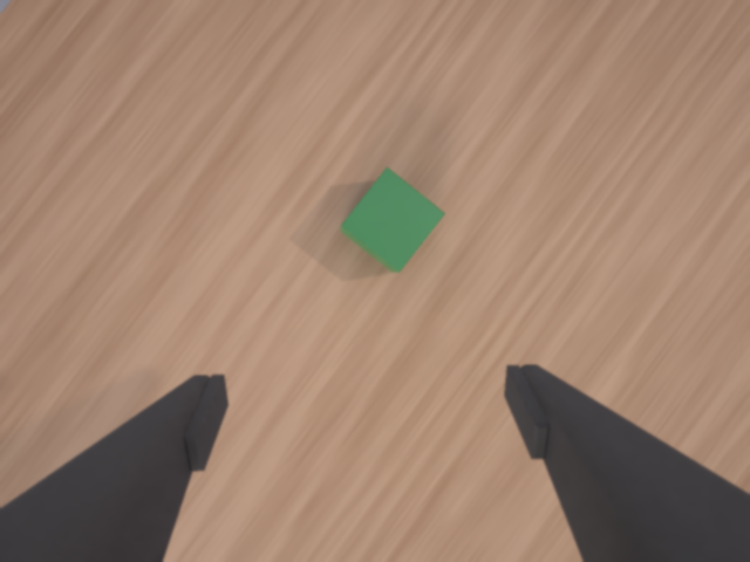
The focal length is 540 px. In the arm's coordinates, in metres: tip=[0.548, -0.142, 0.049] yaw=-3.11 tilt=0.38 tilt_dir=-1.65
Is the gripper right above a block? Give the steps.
Block: at (391, 221)
Where the gripper would land: (351, 321)
Error right in the picture ≈ 0.015 m
Error up in the picture ≈ 0.039 m
Picture right, in the arm's axes = (cos(yaw), sin(yaw)) = (cos(-3.11), sin(-3.11)) = (-1.000, -0.032)
Picture up, in the arm's axes = (-sin(yaw), cos(yaw)) = (0.032, -1.000)
Move = error right * picture right + error up * picture up = 0.015 * (-1.000, -0.032) + 0.039 * (0.032, -1.000) = (-0.014, -0.039) m
New position = tip + move = (0.548, -0.142) + (-0.014, -0.039) = (0.534, -0.181) m
Distance to move = sqrt((-0.014)^2 + (-0.039)^2) = 0.041 m
Lined up (within 0.02 m)? 0.041 >= 0.02, so no
